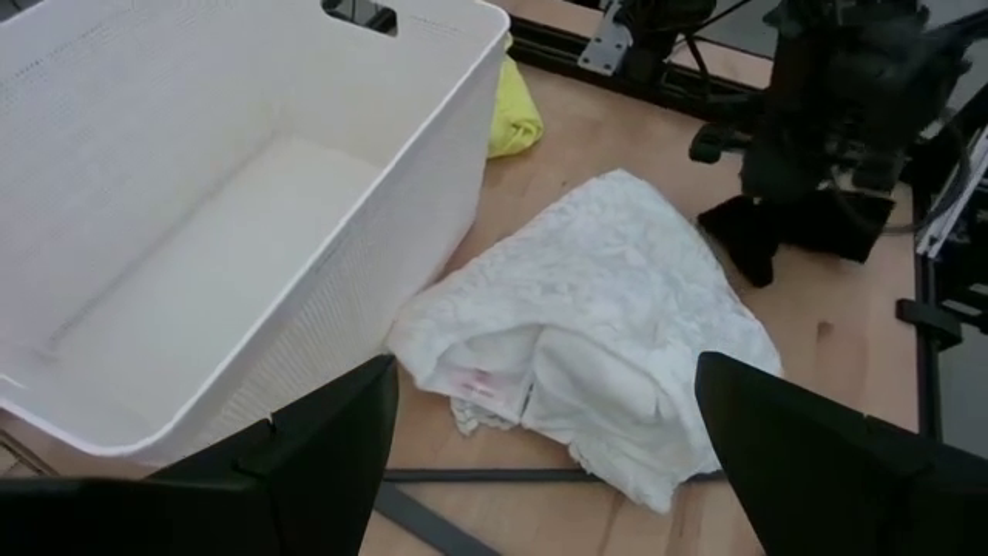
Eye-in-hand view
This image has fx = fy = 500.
You're trying to reach the cloth seen at [558, 337]. Move left or right? Tell me briefly.
Looks like right.

how far in front of the tool tip is the cloth seen at [558, 337], along the approach
(Unit: centimetres) Tell me briefly.
24.0 centimeters from the fingertips.

